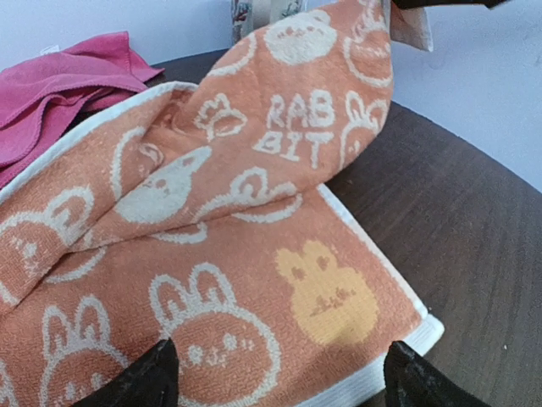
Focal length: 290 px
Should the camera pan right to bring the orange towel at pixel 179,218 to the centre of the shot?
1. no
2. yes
1
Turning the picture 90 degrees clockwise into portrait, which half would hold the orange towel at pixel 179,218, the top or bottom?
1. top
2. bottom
1
